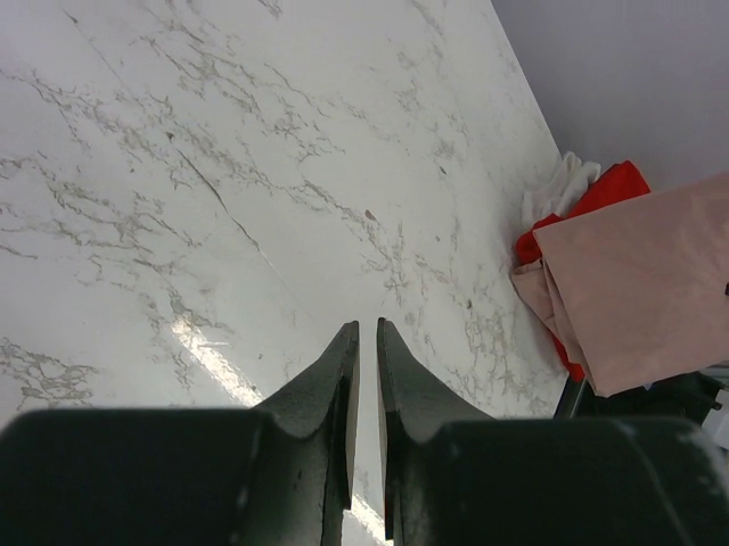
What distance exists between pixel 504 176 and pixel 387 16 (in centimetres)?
24.1

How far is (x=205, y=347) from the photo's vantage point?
0.302 meters

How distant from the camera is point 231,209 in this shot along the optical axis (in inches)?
12.80

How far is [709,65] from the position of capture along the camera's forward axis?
58.1 cm

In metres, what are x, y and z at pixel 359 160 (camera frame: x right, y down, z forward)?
(-0.011, -0.106, 0.414)

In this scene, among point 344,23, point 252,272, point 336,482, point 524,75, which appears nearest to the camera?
point 336,482

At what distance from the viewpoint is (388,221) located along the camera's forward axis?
43.1 cm

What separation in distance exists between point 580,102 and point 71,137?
0.692m

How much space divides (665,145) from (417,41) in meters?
0.437

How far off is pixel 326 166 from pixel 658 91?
0.538 meters

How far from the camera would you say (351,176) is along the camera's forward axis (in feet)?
1.331

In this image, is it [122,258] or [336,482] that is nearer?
[336,482]

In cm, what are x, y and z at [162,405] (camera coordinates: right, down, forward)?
(-13.2, 8.3, 28.0)

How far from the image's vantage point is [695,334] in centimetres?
47.7

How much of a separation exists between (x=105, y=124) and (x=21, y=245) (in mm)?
89

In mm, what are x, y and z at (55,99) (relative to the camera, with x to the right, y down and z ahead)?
(-186, -103, 260)

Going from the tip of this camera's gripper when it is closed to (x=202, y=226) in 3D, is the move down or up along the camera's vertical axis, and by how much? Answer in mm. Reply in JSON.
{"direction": "up", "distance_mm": 52}

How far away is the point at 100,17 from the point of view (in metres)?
0.281

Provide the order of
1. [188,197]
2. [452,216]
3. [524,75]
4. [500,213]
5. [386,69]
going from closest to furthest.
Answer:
[188,197], [386,69], [452,216], [500,213], [524,75]

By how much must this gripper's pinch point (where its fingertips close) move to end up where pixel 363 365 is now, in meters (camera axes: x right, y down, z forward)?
(-0.004, 0.061, 0.239)

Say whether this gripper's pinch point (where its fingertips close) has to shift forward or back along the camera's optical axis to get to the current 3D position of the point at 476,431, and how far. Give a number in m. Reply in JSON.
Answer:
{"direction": "back", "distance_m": 0.113}

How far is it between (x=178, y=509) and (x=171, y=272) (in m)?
0.289

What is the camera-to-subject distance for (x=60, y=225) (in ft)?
0.835

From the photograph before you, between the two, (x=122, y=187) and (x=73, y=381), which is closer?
(x=73, y=381)

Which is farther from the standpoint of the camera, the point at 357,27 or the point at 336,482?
the point at 357,27

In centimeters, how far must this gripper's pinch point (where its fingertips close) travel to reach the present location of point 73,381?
19.9

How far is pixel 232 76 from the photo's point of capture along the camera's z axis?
0.338 metres
